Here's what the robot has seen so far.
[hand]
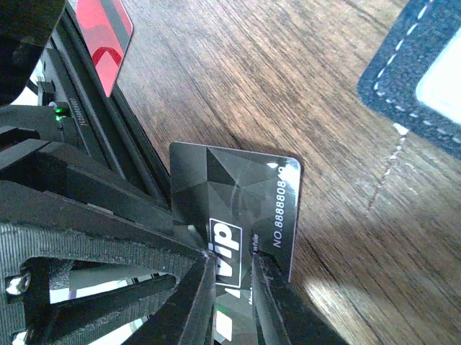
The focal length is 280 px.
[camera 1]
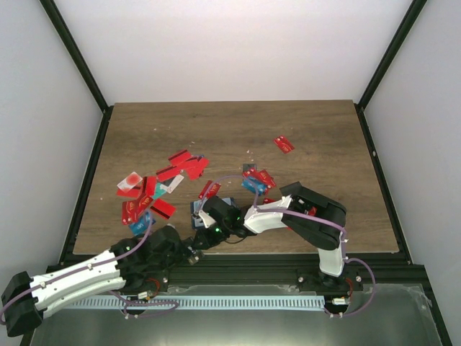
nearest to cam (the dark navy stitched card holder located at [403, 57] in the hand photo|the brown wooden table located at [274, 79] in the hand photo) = dark navy stitched card holder
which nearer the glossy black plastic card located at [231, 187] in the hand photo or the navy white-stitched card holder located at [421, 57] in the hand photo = navy white-stitched card holder
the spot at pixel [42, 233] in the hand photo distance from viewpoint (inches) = 3.0
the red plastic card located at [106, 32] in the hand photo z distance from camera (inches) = 6.9
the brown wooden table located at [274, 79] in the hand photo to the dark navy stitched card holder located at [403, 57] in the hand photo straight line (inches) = 1.5
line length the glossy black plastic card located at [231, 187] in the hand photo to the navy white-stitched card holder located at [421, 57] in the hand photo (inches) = 2.5
